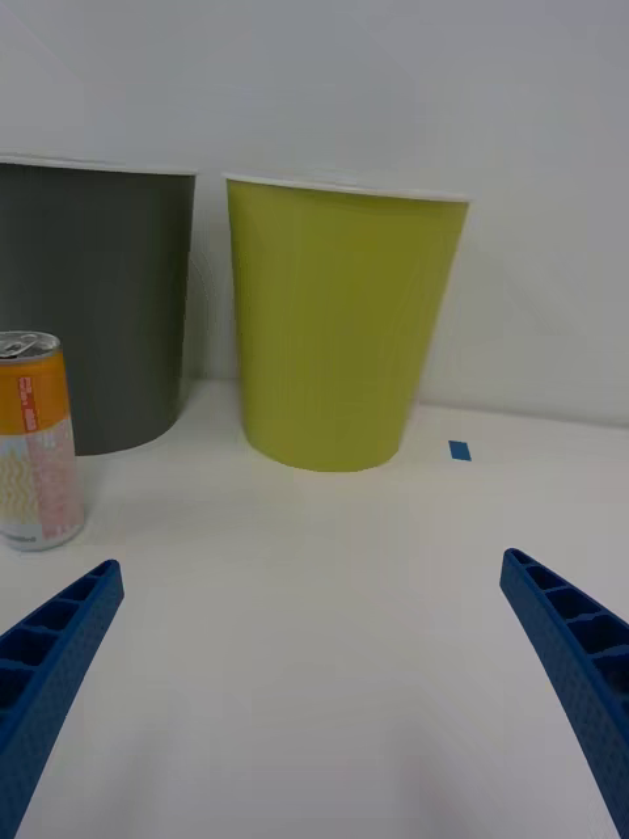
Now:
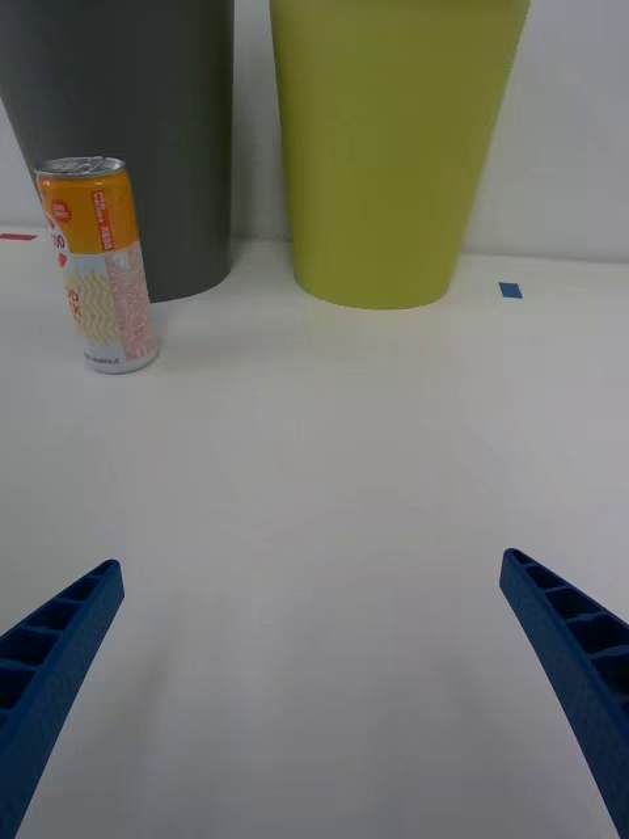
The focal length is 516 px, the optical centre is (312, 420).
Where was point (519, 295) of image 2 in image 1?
[468, 456]
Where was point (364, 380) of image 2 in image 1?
[304, 565]
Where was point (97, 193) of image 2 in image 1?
[24, 378]
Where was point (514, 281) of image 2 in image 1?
[463, 439]
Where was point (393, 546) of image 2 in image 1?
[319, 814]
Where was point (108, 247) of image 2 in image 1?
[31, 428]
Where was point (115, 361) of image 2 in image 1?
[32, 538]
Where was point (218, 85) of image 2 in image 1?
[172, 255]
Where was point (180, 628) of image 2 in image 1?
out of view
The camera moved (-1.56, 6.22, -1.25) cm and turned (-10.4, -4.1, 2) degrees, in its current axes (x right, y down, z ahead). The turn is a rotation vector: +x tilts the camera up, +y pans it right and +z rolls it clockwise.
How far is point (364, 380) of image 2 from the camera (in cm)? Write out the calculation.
Match in image 1: (304, 565)
Lens distortion: small
Without the rotation = (304, 565) rotated by (10.4, 4.1, -2) degrees = (344, 468)
Parallax in y = 468 - 380 = 88 px
Pixels from centre = 468 - 420 = 48 px
Depth = (focal length * move down - pixels from centre * move ahead) / parallax = (516 * 6.22 - 48 * (-1.25)) / 88 = (3209.52 - (-60)) / 88 = 3269.52 / 88 = 37.2 cm
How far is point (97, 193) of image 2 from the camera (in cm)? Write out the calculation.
Match in image 1: (24, 378)
Lens distortion: small
Without the rotation = (24, 378) rotated by (10.4, 4.1, -2) degrees = (60, 294)
Parallax in y = 294 - 193 = 101 px
Pixels from centre = 294 - 420 = -126 px
Depth = (focal length * move down - pixels from centre * move ahead) / parallax = (516 * 6.22 - (-126) * (-1.25)) / 101 = (3209.52 - 157.5) / 101 = 3052.02 / 101 = 30.2 cm
